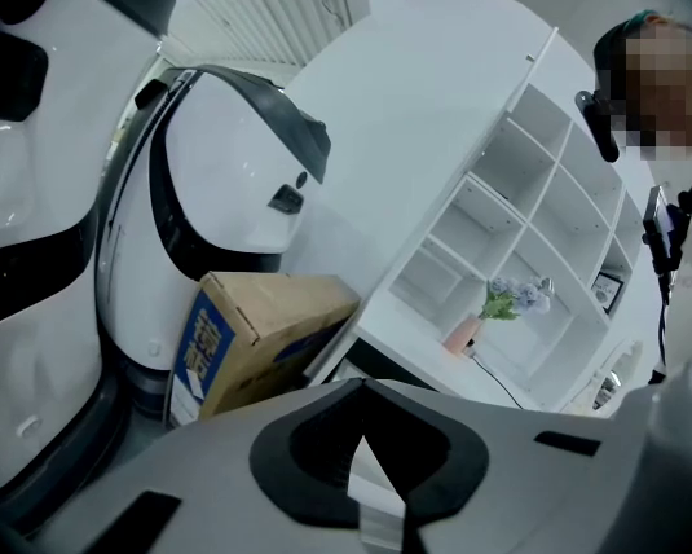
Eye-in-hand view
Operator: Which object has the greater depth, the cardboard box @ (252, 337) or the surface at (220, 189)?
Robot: the surface at (220, 189)
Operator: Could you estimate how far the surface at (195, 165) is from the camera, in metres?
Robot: 0.312 metres
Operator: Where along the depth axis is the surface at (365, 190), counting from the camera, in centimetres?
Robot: 76.2 centimetres
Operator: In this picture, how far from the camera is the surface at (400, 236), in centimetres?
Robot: 74.5 centimetres
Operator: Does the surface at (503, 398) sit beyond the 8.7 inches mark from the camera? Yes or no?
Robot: yes
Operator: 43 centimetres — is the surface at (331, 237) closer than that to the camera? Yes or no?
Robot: no
